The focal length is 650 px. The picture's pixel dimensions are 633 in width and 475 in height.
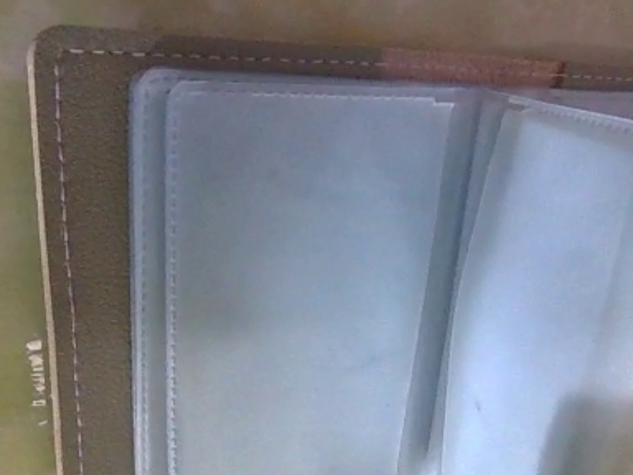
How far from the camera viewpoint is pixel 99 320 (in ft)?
0.335

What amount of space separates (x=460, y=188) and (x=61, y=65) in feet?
0.244

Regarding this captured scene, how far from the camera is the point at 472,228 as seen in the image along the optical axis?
0.427 feet

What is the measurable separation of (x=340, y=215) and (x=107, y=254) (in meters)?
0.040

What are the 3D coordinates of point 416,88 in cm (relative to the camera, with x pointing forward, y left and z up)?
(11.6, -1.7, 2.6)

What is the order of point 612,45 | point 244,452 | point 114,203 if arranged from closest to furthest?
point 114,203, point 244,452, point 612,45

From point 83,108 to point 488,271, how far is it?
78 mm

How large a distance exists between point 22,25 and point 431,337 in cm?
9.3

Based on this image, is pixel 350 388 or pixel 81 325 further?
pixel 350 388

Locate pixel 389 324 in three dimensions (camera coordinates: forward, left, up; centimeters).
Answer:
(12.8, -1.4, -1.7)

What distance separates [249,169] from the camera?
105 millimetres

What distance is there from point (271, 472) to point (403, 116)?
72 mm

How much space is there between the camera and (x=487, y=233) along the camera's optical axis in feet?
0.415

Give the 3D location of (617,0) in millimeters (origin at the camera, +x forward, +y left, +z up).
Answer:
(146, -64, 50)

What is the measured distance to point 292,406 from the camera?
0.402ft

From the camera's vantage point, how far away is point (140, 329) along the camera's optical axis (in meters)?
0.104

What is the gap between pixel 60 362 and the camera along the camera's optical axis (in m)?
0.100

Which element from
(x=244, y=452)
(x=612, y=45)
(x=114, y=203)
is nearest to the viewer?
(x=114, y=203)

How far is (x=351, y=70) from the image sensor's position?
11.6 cm

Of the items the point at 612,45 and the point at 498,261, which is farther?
the point at 612,45

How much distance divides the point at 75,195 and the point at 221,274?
27 millimetres

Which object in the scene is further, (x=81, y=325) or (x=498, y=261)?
(x=498, y=261)

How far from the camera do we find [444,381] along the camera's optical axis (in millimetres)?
140
